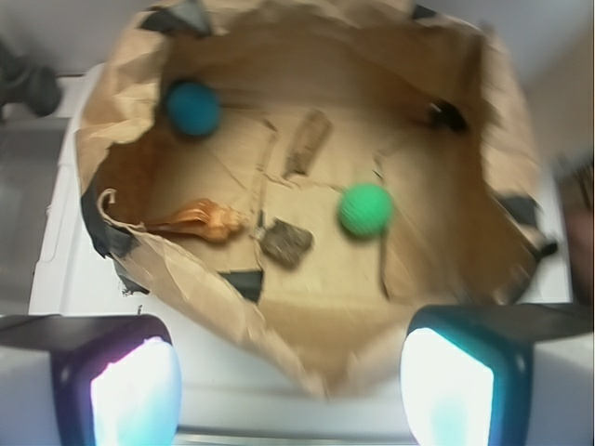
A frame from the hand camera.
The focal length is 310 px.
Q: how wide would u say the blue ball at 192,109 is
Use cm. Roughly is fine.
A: My estimate is 4 cm.
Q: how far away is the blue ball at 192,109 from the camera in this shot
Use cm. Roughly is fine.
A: Somewhere near 23 cm.
